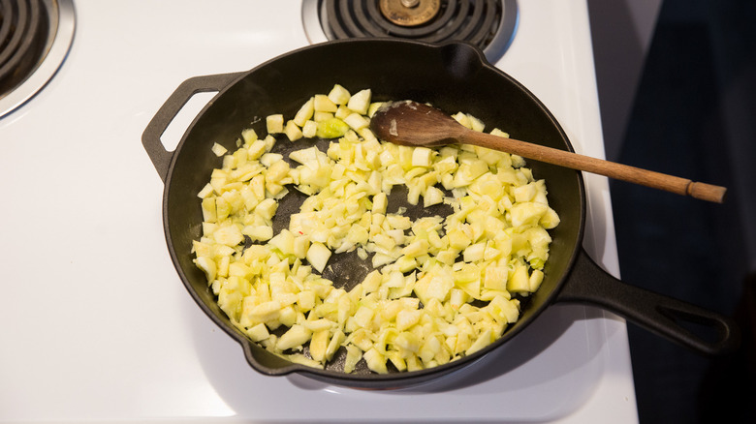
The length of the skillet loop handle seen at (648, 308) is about 0.12 m.
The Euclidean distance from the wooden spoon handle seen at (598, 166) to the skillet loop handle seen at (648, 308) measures 0.11 m.
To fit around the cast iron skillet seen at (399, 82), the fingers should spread 0.29 m.
